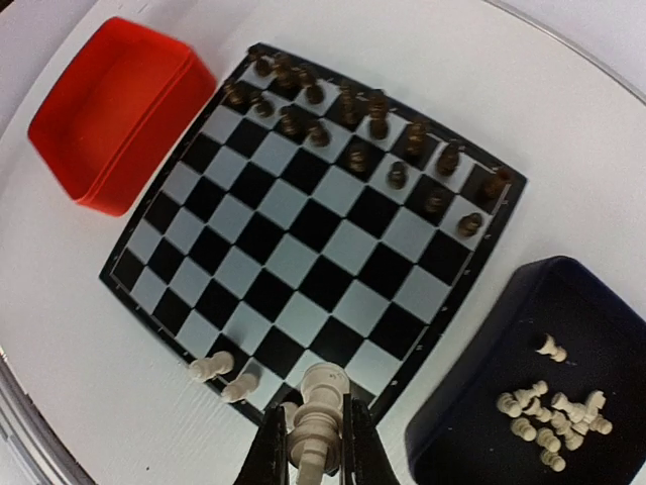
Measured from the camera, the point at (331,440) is 8.4 cm away.
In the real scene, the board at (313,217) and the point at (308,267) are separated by 3.8 cm, point to point.
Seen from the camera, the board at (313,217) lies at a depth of 26.5 cm.
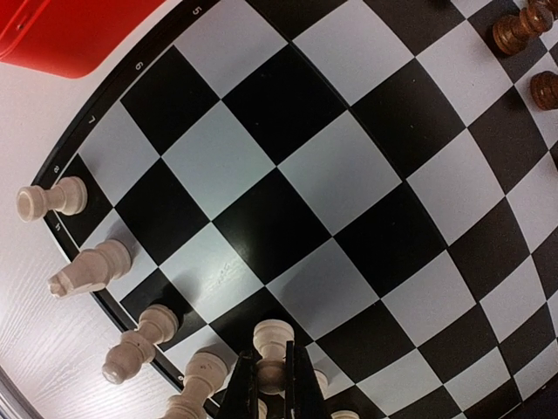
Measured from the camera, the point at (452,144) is 9.3 cm away.
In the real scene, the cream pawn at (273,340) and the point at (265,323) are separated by 0.9 cm, point to point.
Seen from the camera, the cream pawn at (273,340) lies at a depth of 10.3 cm.
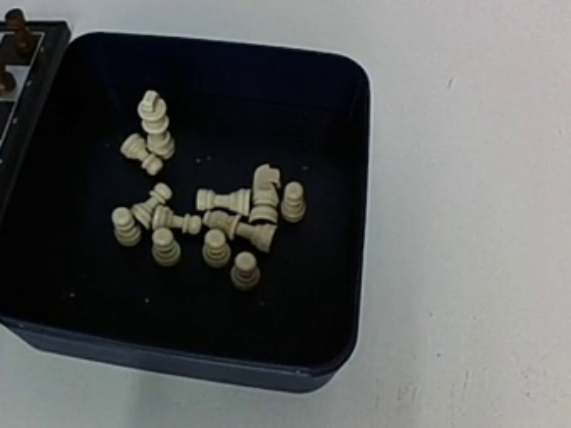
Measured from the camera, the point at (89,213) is 33.2 cm away.
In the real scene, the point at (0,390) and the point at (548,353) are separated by 31.9 cm, point to point.
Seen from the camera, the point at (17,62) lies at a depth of 36.4 cm.
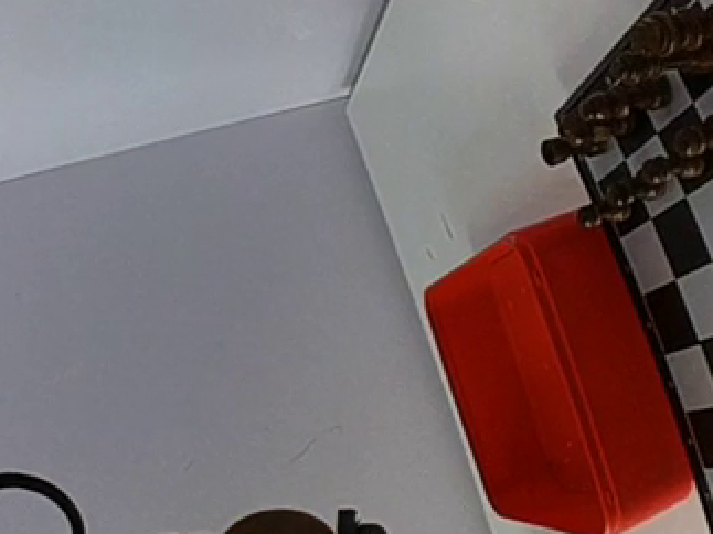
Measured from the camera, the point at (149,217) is 78.6 cm away.
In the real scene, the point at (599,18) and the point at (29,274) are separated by 62.1 cm, point to point.
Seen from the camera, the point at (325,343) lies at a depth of 78.5 cm.
